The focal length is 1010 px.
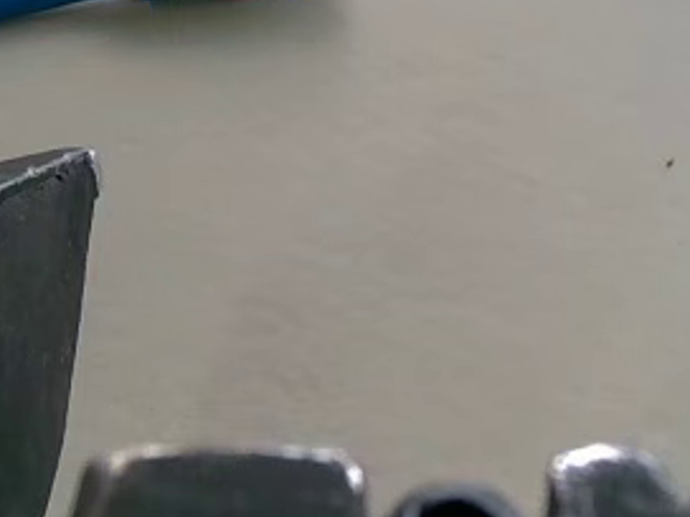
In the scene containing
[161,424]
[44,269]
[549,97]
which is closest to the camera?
[44,269]

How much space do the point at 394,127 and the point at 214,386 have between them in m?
0.06

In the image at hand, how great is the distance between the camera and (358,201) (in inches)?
6.22

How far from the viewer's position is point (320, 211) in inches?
6.17

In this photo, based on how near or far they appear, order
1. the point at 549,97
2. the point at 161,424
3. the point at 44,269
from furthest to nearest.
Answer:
the point at 549,97 > the point at 161,424 > the point at 44,269

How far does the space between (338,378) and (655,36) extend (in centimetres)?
9.2

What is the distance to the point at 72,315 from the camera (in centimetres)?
9.5

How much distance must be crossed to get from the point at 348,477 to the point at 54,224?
4.5 cm

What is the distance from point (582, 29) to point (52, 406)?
0.430ft

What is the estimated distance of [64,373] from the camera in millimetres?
90

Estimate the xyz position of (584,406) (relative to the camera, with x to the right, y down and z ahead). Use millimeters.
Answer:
(33, 20, 139)

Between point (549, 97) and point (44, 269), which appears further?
point (549, 97)

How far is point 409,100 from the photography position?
0.558ft

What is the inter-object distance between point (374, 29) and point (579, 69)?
1.49 inches

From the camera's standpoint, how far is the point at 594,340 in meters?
0.14

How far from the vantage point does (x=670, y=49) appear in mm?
180

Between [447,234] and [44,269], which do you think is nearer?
[44,269]

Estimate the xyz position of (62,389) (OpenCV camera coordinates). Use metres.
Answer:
(-0.025, 0.011, 0.089)

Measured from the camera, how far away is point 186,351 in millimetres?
142

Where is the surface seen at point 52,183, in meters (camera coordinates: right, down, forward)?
(-0.026, -0.007, 0.089)

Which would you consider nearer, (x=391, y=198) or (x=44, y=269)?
(x=44, y=269)

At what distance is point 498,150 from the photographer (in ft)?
0.54

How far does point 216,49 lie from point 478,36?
48 millimetres
